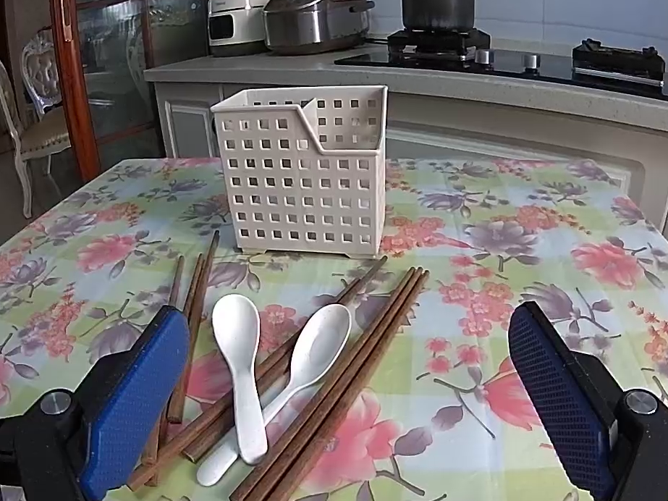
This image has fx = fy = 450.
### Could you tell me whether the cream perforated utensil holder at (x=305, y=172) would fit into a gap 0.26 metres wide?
Yes

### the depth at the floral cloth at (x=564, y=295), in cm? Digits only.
34.8

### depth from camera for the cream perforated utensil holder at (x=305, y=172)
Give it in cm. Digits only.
39.2

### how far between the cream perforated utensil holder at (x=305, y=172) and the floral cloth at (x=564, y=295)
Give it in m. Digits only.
0.252

